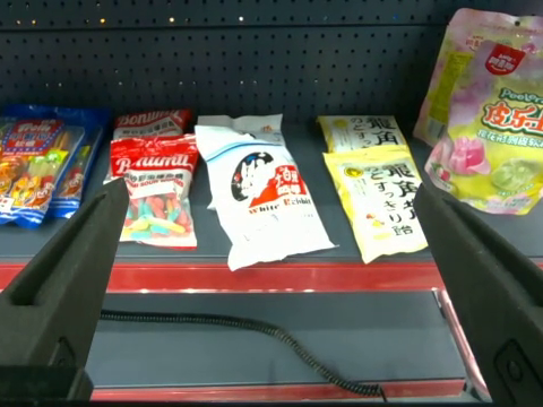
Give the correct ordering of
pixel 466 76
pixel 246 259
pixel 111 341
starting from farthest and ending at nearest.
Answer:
pixel 111 341 → pixel 466 76 → pixel 246 259

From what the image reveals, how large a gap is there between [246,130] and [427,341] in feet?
1.85

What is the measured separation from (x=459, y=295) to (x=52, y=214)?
0.49m

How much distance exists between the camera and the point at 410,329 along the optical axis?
2.562 ft

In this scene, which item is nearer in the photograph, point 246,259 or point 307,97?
point 246,259

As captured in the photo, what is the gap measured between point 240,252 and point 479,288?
339 mm

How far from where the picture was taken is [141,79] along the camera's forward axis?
55.8 centimetres

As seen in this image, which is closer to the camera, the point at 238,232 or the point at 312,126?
the point at 238,232

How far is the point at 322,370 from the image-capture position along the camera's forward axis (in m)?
0.71

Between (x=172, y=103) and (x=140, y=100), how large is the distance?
5.0 cm

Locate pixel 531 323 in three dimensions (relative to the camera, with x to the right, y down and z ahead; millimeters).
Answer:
(52, 24, 77)

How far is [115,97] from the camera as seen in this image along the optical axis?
0.58 metres

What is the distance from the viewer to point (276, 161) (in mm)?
475

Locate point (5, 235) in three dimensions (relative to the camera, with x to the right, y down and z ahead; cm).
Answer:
(-33.4, 4.0, 43.8)

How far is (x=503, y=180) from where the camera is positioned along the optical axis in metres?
0.49

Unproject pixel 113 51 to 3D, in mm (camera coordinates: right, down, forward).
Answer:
(-229, -221, 522)

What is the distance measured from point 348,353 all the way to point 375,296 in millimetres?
144

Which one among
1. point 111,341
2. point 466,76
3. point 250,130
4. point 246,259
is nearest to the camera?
point 246,259

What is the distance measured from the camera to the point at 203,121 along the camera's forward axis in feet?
1.84

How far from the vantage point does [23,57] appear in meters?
0.52

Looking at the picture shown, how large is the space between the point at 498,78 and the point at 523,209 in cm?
18.3

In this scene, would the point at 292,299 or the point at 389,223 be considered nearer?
the point at 389,223

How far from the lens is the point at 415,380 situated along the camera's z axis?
717 mm
